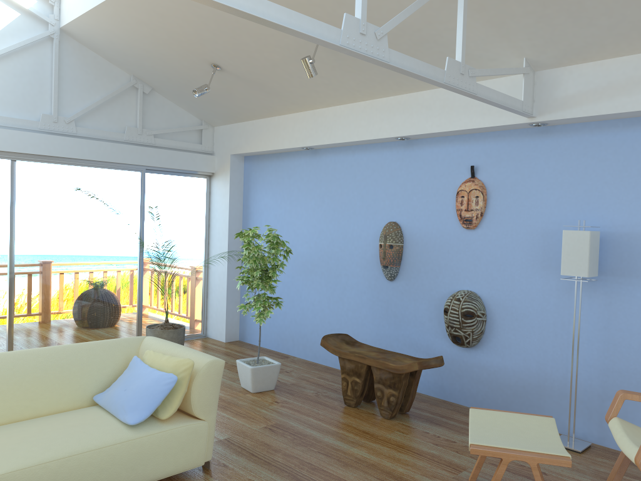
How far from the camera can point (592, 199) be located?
380 centimetres

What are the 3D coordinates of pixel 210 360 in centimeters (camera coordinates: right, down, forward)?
(-63, 68, 316)

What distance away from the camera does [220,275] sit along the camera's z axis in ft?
21.6

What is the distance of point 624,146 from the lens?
3664 millimetres

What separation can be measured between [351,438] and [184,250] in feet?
11.7

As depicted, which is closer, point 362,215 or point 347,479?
point 347,479

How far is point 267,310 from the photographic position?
15.6 ft

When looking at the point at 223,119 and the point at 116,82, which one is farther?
the point at 223,119

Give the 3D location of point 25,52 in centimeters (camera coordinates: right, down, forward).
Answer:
(-278, -177, 524)

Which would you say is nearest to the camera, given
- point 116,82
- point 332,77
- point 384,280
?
point 332,77

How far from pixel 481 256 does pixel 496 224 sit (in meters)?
0.28

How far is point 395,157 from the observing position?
5005mm

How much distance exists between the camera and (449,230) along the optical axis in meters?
4.60

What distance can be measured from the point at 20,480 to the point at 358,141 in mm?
3690

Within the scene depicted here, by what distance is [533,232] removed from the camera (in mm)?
4099

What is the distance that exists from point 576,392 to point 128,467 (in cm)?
288

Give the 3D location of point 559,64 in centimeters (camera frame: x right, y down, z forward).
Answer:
(161, -118, 373)

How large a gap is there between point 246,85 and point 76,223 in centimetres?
221

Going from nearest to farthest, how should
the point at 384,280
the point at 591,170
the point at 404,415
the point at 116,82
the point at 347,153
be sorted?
the point at 591,170 → the point at 404,415 → the point at 384,280 → the point at 347,153 → the point at 116,82

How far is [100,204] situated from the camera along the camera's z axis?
5.78 m

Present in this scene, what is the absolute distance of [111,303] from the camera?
5915 mm

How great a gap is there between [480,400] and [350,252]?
1.80 m

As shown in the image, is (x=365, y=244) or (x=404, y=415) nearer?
(x=404, y=415)
